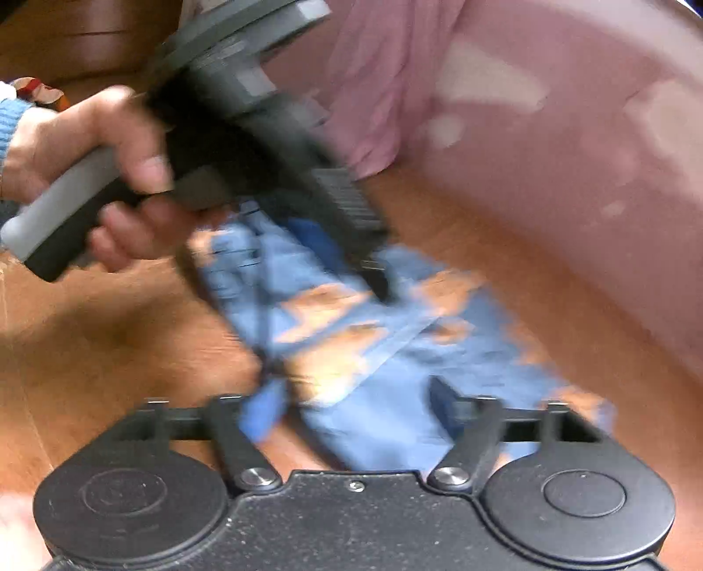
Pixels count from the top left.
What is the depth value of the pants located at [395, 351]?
Approx. 23.7 cm
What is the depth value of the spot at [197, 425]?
Approx. 7.8 cm
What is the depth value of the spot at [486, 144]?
Approx. 50.6 cm
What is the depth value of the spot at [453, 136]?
Approx. 53.1 cm
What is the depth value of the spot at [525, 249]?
Approx. 46.4 cm
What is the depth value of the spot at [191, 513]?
Approx. 4.3 cm
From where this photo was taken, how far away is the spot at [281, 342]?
Approx. 22.4 cm
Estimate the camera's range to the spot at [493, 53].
Approx. 41.6 cm
